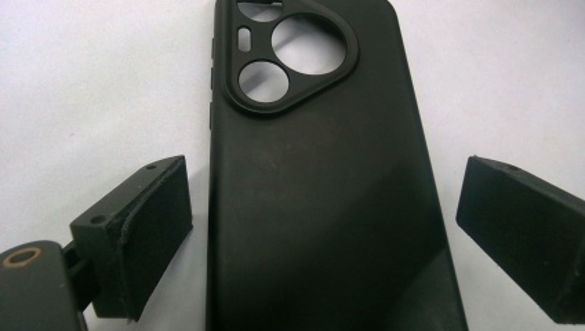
For this image, determine the depth of the phone case at column 324, row 179.
98 mm
I'm trying to tell which is farther from the camera, the spot at column 273, row 93 or the spot at column 444, row 268.
The spot at column 273, row 93
Find the distance between the spot at column 478, row 280 and the camera.
104 mm
So how far is the phone case at column 324, row 179 from the spot at column 302, row 24?
75 mm
Quick sanity check: the spot at column 112, row 65 more than 48 mm out from the camera?
Yes
